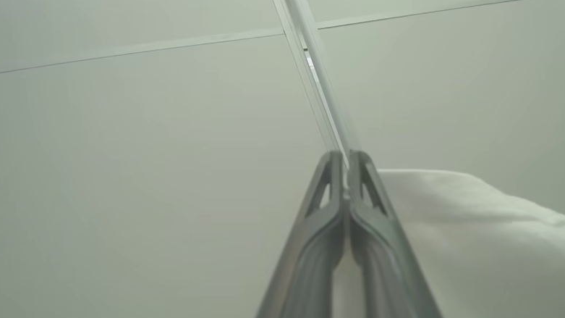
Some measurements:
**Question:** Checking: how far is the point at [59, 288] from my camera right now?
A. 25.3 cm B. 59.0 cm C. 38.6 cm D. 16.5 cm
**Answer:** B

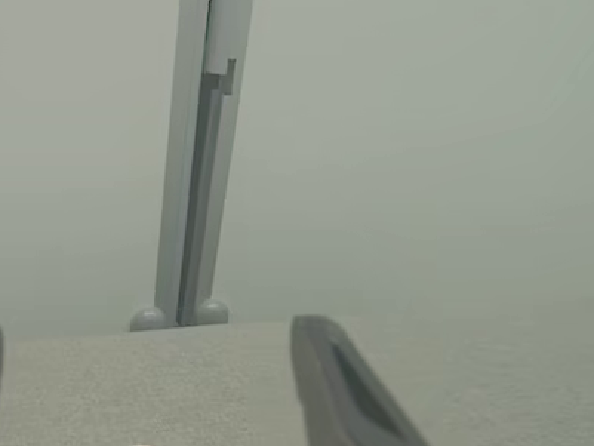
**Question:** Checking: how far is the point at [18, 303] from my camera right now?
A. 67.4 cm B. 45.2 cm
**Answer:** A

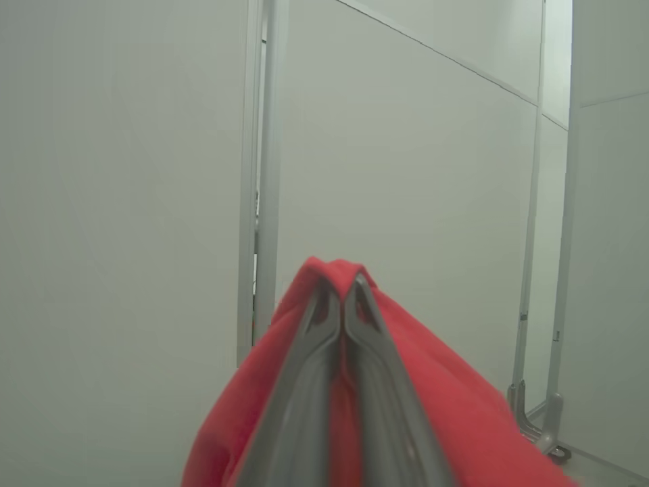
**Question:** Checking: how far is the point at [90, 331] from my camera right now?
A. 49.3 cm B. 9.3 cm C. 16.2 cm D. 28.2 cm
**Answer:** A

